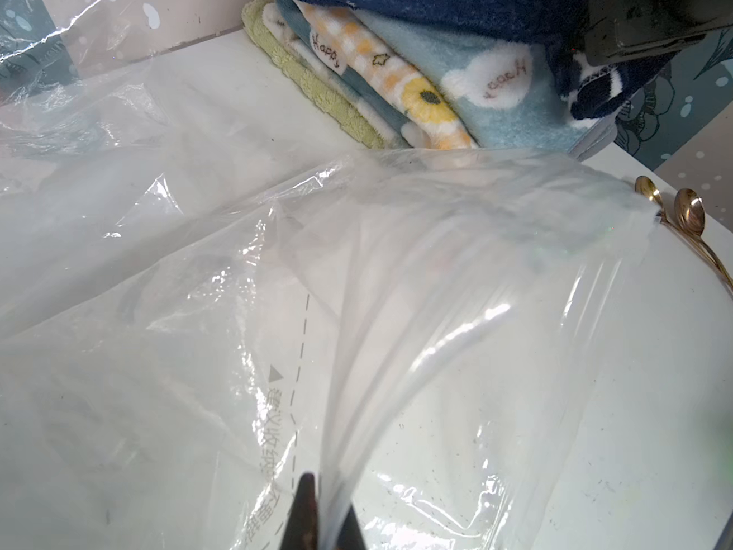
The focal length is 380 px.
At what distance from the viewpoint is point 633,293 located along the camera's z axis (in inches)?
16.88

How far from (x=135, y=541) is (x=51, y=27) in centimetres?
49.3

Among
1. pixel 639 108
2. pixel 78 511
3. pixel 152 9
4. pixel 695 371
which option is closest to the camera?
pixel 78 511

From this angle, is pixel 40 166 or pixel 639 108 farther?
pixel 639 108

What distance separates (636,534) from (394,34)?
1.365ft

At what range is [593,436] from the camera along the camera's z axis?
0.34m

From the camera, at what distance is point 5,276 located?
27.5cm

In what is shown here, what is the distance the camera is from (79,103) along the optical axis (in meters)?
0.37

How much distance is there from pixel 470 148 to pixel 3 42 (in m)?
0.49

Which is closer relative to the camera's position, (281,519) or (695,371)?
(281,519)

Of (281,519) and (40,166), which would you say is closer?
(281,519)

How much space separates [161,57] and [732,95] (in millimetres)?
695

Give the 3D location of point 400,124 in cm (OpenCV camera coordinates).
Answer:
(3.1, -14.1, 38.4)

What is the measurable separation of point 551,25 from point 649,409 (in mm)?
312

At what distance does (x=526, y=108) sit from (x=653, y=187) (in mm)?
264

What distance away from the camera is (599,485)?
0.32m

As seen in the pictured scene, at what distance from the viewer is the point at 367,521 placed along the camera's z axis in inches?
10.47

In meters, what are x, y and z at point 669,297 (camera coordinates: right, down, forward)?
(0.310, 0.021, 0.438)

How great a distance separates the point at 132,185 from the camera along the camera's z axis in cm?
34.1

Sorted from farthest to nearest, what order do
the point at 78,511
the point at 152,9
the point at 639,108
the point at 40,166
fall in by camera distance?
the point at 639,108 → the point at 152,9 → the point at 40,166 → the point at 78,511

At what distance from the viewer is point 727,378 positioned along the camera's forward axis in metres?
0.40

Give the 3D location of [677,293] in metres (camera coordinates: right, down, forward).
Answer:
(0.321, 0.018, 0.443)

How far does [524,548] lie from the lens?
0.951ft
